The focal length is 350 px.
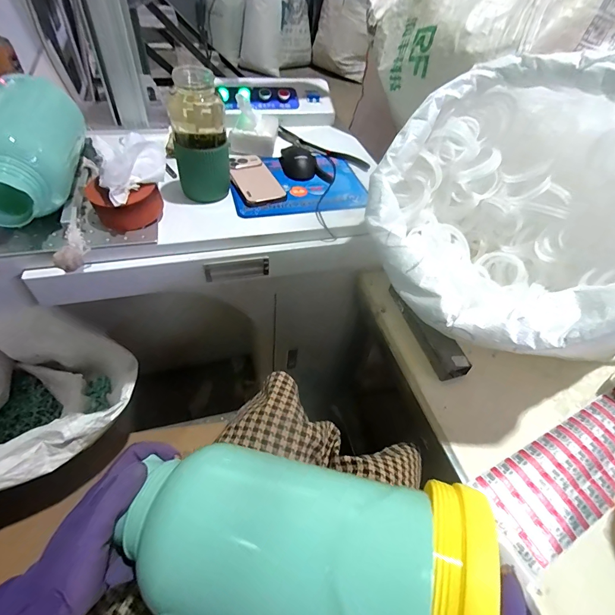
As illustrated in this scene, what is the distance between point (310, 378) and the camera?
920mm

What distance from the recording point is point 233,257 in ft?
1.91

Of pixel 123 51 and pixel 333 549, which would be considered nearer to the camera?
pixel 333 549

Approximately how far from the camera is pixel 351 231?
0.62m

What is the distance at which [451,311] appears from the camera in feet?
1.26

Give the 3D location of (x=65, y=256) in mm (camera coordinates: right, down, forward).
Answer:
(-327, -68, 478)

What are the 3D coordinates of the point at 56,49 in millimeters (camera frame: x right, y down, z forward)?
(-1360, -1400, 1915)

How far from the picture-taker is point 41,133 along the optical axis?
0.52 metres

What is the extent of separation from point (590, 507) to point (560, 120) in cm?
52.2

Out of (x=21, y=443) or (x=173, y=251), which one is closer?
(x=173, y=251)

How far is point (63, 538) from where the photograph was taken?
26.9 cm

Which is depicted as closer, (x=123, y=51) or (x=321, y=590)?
(x=321, y=590)

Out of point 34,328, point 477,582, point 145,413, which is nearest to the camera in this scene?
point 477,582

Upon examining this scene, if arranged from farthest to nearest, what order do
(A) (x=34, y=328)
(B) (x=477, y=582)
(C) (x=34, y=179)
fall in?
(A) (x=34, y=328) → (C) (x=34, y=179) → (B) (x=477, y=582)

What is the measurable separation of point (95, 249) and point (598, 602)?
0.76 meters

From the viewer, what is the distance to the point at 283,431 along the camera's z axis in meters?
0.43

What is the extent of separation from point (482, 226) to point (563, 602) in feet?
1.56

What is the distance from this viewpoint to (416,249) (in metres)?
0.44

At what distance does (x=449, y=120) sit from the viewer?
487 mm

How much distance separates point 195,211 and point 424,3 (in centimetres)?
61.0

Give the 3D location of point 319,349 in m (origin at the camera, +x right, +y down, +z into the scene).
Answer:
(0.031, 0.102, 0.873)

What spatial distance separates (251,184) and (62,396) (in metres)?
0.76

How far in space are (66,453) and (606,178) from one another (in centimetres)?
99.0
